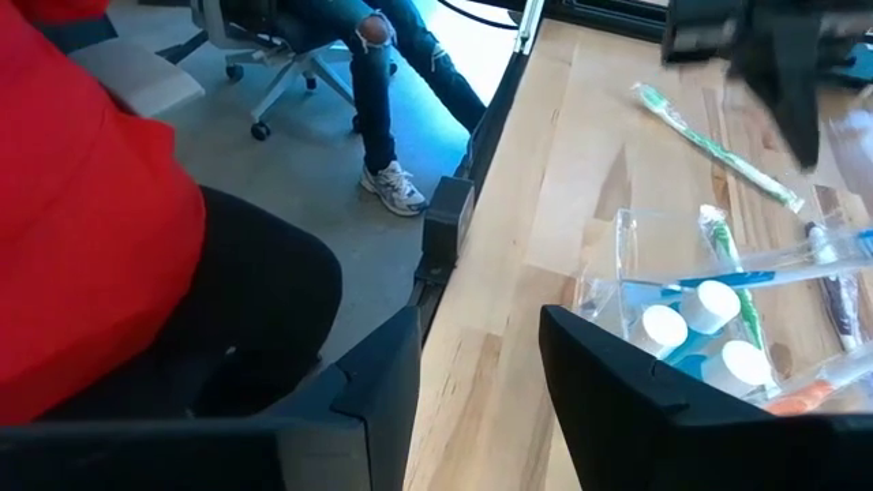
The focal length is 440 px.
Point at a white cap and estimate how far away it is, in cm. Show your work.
Position in the image: (711, 304)
Edges: (697, 288), (722, 325)
Apparent span = √((722 − 697)² + (325 − 288)²) = 45 px
Real span ≈ 2.3 cm
Depth = focal length × real span ÷ apparent span = 440 × 2.3 ÷ 45 = 22.5 cm
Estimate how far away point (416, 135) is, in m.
1.627
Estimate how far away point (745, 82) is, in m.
0.264
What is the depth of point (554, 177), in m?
0.415
